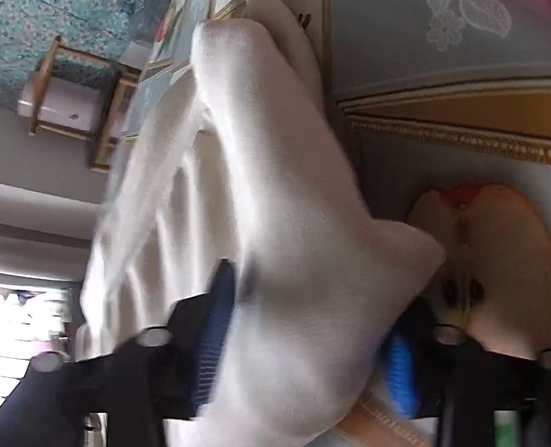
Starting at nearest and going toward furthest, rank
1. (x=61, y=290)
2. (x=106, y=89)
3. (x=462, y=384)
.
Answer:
(x=462, y=384) < (x=106, y=89) < (x=61, y=290)

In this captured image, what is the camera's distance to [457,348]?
2.83 inches

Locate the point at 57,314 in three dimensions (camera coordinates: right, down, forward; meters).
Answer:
(-0.971, 0.433, 1.416)

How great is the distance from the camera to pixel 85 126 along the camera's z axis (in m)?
1.58

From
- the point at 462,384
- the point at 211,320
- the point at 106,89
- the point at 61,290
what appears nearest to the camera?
the point at 462,384

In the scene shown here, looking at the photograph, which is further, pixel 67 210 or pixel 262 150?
pixel 67 210

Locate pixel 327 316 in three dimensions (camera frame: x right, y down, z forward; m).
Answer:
(0.013, 0.024, 0.092)

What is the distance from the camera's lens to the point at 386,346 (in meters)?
0.09

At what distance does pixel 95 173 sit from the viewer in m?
1.73

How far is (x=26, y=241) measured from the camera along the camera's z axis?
1.53 m

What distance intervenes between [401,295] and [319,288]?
0.81 inches

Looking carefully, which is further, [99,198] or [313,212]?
[99,198]

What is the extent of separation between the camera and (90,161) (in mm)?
1299

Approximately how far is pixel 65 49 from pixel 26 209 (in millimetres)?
788

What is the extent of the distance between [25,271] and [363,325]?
5.739ft

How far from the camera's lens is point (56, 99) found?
1.52 metres

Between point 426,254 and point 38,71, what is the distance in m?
2.07

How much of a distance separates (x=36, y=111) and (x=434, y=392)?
1.76 meters

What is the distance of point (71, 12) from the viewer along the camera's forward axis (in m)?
1.40

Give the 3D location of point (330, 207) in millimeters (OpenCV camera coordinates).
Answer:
(14, -4, 93)

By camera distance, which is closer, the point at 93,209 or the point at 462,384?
the point at 462,384

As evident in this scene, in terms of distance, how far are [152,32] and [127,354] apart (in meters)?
1.75

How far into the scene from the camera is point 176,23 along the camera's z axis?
0.34 meters
